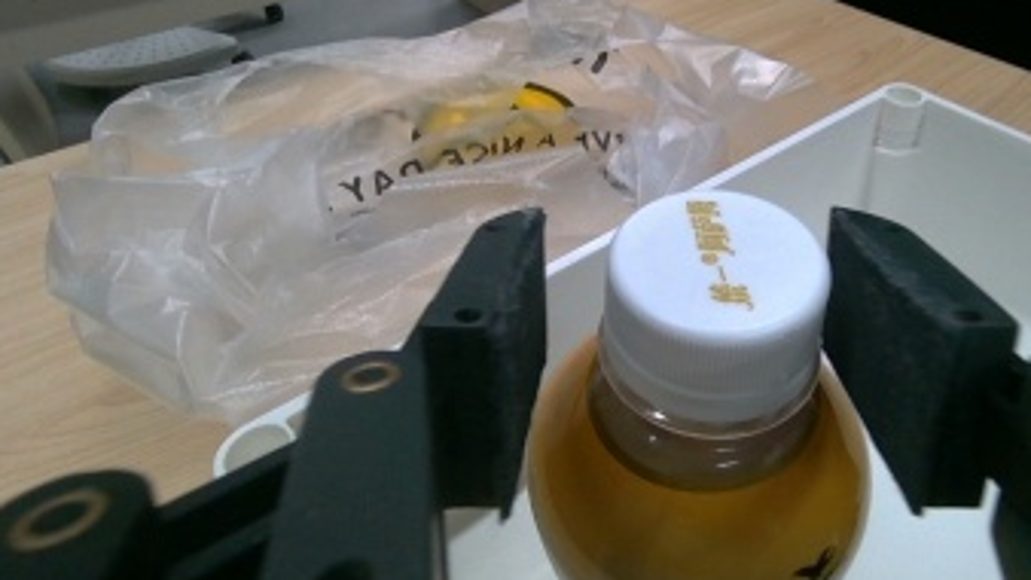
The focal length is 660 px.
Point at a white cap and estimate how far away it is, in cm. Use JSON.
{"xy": [718, 261], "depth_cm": 8.3}
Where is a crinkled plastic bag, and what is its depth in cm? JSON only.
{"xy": [273, 209], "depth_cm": 26.2}
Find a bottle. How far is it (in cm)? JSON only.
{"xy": [700, 450], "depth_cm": 8.2}
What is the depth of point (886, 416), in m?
0.08
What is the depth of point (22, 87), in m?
1.44
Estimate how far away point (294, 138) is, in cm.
30.9
